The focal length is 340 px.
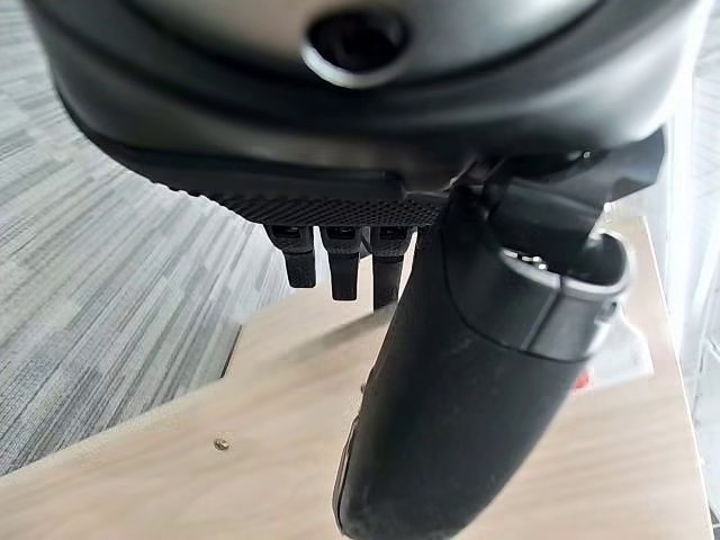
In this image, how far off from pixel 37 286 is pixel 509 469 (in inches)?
35.13

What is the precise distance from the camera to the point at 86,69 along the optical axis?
0.046 meters

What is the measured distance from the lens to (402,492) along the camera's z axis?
0.072 m

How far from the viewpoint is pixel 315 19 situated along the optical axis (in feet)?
0.129

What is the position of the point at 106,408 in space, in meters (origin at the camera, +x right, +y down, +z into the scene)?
(-0.530, 0.247, 0.669)

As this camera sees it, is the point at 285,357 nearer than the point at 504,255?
No

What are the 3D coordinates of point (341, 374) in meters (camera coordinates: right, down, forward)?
(-0.014, 0.036, 0.136)

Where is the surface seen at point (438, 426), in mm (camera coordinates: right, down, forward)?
(12, 27, 64)

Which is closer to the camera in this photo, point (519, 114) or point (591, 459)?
point (519, 114)

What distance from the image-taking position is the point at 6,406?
54.6cm

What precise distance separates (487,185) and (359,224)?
0.043m

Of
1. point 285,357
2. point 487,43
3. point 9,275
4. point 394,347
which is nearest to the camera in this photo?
point 487,43

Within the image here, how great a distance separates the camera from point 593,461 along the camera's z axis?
14.8cm

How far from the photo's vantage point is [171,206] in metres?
0.953

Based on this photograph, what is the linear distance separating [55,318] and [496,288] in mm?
876

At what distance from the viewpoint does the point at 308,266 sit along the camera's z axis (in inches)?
6.36

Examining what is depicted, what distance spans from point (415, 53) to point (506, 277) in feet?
0.110

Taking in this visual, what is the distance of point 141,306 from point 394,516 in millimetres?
910

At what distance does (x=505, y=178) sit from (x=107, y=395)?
0.870 metres

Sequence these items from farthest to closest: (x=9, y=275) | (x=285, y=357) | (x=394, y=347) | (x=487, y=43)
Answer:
(x=9, y=275) → (x=285, y=357) → (x=394, y=347) → (x=487, y=43)

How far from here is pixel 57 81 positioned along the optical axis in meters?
0.050

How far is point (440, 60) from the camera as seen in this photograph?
0.042 meters

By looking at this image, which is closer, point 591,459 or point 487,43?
point 487,43
